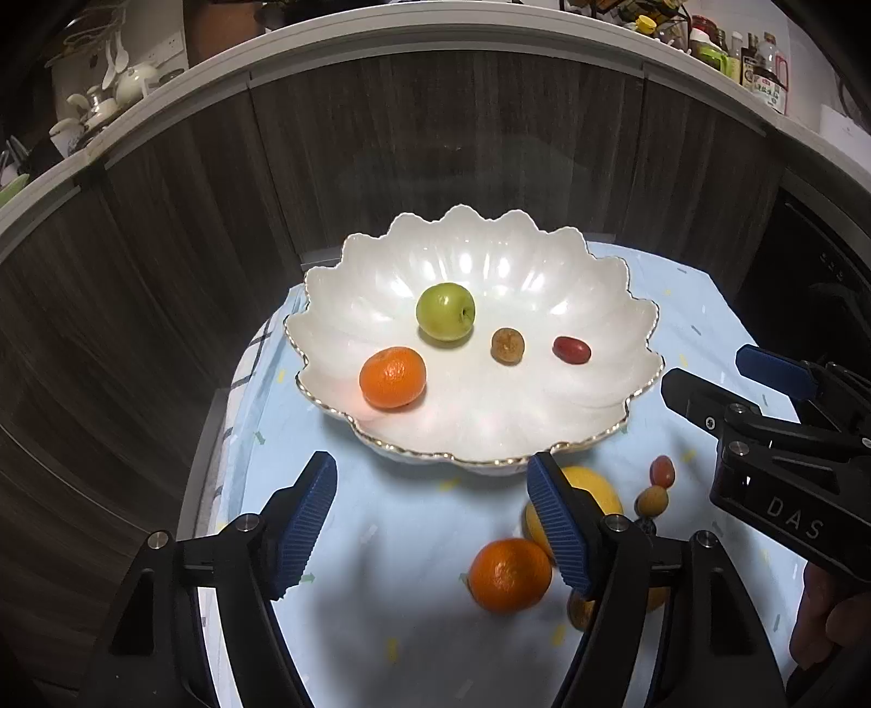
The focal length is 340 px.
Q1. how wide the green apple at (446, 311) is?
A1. 49 mm.

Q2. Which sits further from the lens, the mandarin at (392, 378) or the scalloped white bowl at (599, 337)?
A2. The scalloped white bowl.

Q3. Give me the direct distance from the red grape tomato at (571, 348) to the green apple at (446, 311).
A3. 107 mm.

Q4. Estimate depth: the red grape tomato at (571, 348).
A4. 255 mm.

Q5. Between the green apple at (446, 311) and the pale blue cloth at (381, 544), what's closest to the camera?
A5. The pale blue cloth.

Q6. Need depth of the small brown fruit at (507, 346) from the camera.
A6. 255 mm.

